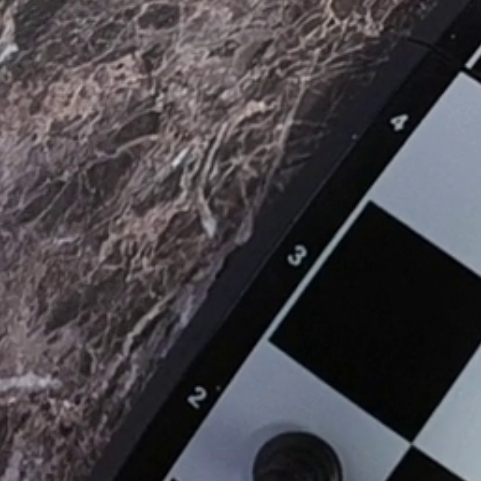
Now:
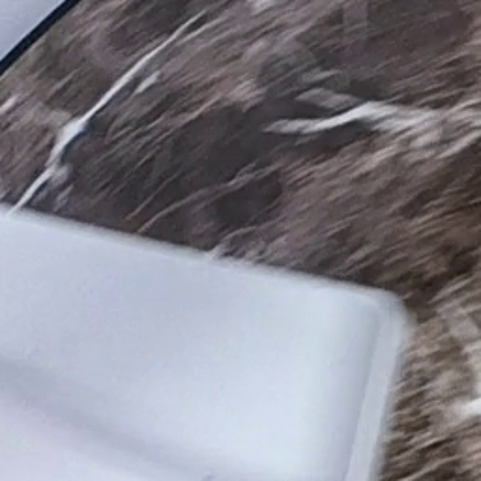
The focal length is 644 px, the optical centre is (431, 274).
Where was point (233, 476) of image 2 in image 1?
out of view
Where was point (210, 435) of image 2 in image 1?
out of view
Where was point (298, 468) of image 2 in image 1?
out of view
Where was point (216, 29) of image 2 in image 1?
out of view
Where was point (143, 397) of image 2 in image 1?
out of view
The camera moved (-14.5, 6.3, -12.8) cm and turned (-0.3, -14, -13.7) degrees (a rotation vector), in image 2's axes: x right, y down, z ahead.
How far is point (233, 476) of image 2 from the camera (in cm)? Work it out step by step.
In image 1: out of view, so can't triangulate
Depth: about 27.6 cm
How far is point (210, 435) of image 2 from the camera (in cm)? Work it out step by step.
In image 1: out of view, so can't triangulate
Depth: about 28.0 cm
